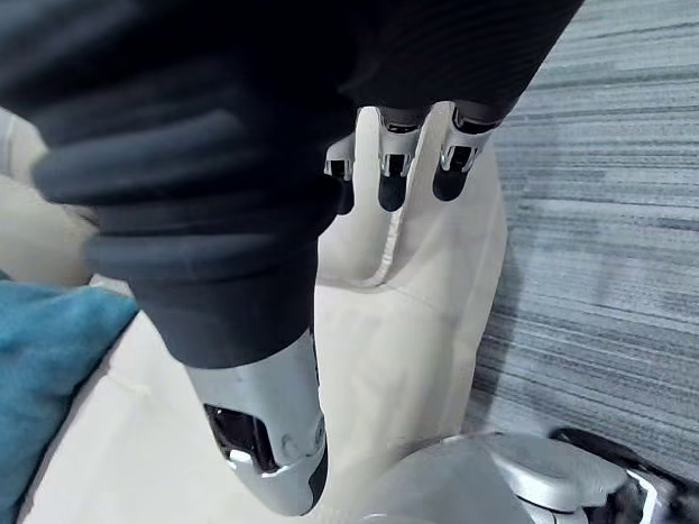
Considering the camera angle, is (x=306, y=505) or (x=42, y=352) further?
(x=42, y=352)

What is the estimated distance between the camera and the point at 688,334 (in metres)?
0.498

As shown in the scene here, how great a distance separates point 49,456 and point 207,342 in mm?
519

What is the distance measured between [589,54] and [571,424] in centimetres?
71.9

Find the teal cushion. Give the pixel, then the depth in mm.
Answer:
[36,371], 388 mm

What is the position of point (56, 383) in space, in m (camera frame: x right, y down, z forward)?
(-0.357, 0.148, 0.398)

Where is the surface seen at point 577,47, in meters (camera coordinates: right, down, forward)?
(0.478, -0.450, 0.730)

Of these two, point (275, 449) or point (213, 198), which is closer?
point (213, 198)

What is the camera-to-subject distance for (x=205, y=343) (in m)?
0.061

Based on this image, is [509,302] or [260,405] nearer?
[260,405]

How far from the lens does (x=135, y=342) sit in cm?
40.8

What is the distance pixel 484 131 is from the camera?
0.457 ft

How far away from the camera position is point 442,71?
0.075 m

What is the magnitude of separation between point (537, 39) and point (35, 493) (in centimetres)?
60.6

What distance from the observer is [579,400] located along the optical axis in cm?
52.3

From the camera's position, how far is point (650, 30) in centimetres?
67.5

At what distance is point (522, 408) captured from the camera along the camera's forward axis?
0.550 meters

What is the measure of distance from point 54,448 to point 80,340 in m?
0.132
